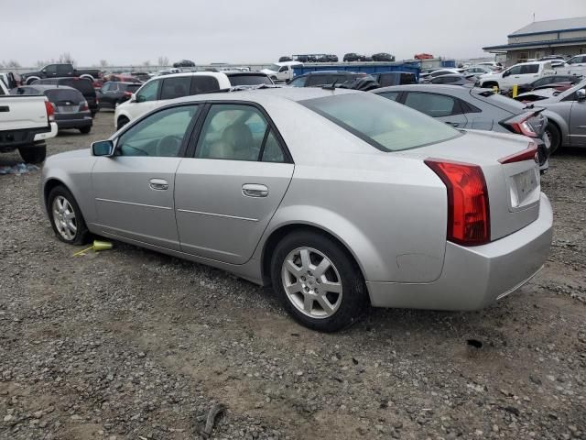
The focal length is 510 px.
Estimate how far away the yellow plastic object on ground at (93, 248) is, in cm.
513.3
